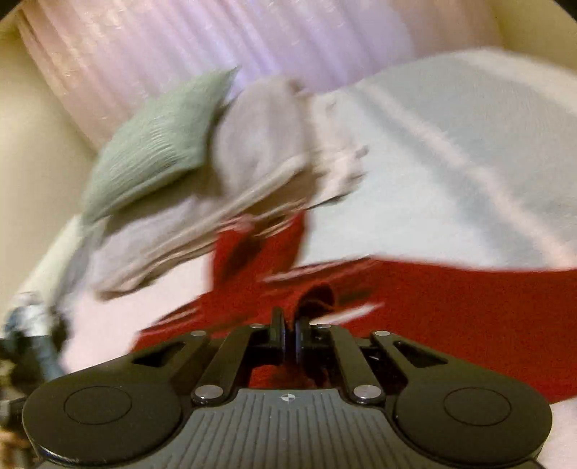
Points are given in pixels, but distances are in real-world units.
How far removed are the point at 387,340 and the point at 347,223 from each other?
0.26 meters

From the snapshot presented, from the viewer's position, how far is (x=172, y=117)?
43.0 centimetres

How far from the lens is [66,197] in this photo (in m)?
1.28

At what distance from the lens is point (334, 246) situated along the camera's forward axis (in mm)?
314

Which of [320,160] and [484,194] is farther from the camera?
[320,160]

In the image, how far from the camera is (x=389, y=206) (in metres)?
0.31

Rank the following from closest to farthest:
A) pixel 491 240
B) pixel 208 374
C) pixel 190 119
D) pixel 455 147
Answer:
pixel 208 374, pixel 491 240, pixel 455 147, pixel 190 119

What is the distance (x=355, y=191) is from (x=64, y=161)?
6.133 feet

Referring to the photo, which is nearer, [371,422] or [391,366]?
[371,422]

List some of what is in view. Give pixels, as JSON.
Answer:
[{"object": "red knitted sweater", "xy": [451, 310]}]

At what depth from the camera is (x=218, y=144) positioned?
45.9cm

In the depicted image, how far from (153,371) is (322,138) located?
0.43 metres

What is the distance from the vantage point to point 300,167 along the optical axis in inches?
15.63

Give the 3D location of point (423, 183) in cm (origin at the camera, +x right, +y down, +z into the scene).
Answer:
(17.8, -9.1, 30.0)

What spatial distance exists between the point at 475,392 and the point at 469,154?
13.79 inches

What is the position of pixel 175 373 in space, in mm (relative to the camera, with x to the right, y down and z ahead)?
(-29, 32, 64)

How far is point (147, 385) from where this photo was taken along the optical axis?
56 millimetres

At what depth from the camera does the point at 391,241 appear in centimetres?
27.4
